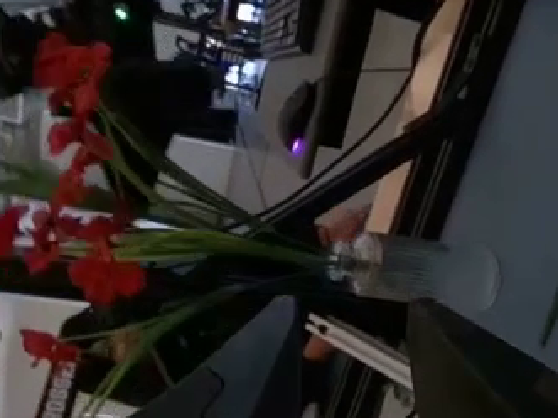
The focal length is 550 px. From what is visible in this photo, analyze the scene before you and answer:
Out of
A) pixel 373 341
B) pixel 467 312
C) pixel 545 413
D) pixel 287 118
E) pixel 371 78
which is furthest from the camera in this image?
pixel 287 118

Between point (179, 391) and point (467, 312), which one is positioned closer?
point (179, 391)

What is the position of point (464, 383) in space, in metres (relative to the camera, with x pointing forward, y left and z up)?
(0.074, -0.026, -0.024)

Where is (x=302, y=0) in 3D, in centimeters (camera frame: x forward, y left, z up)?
(89.7, -3.9, 33.6)

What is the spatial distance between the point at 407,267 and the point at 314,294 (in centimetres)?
14.4

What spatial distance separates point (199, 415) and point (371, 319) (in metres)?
0.510

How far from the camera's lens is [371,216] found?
0.668 m

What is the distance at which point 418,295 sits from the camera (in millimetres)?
423

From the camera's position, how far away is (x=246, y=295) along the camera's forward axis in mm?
520

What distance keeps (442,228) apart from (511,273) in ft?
0.393

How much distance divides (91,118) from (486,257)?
312mm

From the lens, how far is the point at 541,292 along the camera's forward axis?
14.93 inches

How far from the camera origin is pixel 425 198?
53.4cm

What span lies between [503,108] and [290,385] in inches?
17.28

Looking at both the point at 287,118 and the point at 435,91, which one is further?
the point at 287,118

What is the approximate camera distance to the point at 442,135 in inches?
19.57

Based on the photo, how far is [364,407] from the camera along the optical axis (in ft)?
2.023

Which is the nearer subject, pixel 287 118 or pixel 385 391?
pixel 385 391

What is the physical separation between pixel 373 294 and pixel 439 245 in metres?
0.069

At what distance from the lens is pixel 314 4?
2.910 feet

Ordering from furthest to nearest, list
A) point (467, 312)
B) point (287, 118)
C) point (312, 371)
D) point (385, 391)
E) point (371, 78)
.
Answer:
point (287, 118)
point (371, 78)
point (312, 371)
point (385, 391)
point (467, 312)

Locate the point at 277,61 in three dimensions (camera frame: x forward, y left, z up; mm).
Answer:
(1157, 2, 306)

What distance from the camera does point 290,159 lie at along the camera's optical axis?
89.6 cm
